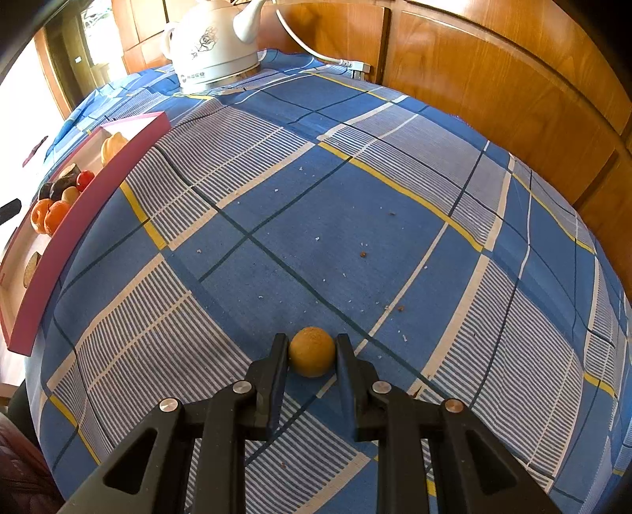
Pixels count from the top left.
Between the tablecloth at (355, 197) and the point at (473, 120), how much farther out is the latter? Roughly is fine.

3 in

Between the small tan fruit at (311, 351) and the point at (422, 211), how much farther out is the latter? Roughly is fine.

2 in

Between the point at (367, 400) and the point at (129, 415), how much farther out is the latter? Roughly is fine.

1 in

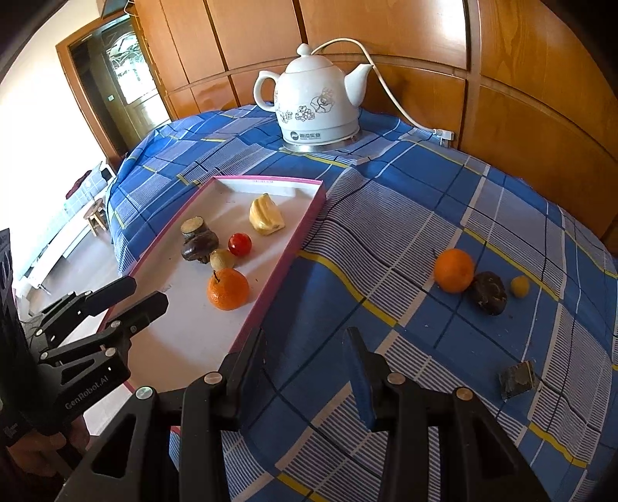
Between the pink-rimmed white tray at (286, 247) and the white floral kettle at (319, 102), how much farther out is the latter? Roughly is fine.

3 in

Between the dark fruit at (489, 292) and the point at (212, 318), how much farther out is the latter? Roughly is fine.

2 in

